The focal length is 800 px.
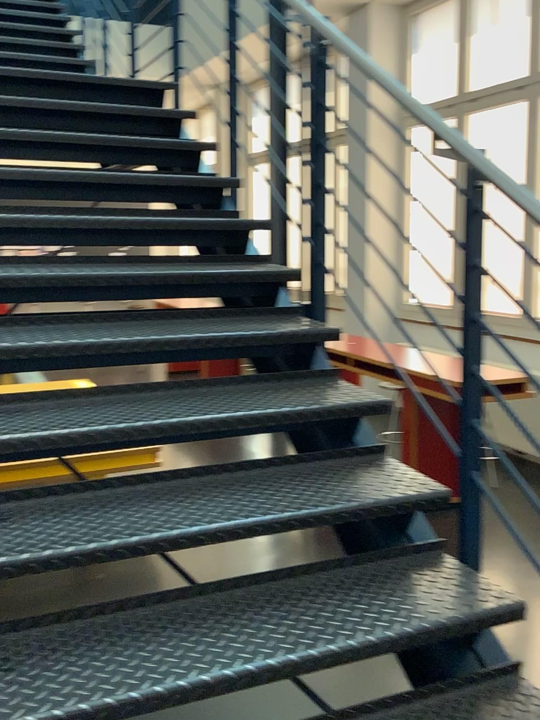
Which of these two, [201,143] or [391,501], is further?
[201,143]

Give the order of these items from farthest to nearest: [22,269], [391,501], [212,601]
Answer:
[22,269] > [391,501] > [212,601]

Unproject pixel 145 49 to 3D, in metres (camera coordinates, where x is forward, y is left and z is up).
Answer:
(4.26, 0.68, 1.69)

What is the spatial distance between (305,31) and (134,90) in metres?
1.42

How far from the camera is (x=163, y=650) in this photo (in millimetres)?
1566

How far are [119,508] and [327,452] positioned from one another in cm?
68

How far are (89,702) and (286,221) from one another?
1938mm

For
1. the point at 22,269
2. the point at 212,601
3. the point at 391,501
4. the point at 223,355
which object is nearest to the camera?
the point at 212,601

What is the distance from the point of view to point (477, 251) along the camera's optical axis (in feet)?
6.42

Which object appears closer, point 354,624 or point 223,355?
point 354,624

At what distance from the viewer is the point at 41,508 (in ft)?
5.82

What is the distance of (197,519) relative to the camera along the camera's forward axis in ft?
5.87

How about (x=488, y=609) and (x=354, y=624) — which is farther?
(x=488, y=609)

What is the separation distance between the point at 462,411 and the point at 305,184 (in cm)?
123

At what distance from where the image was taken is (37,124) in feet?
11.6

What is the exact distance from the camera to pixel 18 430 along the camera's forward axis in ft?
6.48

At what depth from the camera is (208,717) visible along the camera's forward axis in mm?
2760

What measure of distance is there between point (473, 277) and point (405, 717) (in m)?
1.00

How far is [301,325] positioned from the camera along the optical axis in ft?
8.09

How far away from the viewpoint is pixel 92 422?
2044 millimetres

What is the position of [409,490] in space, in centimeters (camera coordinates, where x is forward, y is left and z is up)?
(206, -36, -33)

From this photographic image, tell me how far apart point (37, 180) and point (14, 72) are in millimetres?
1139

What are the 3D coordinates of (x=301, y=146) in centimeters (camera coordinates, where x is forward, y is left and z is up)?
(292, -12, 80)
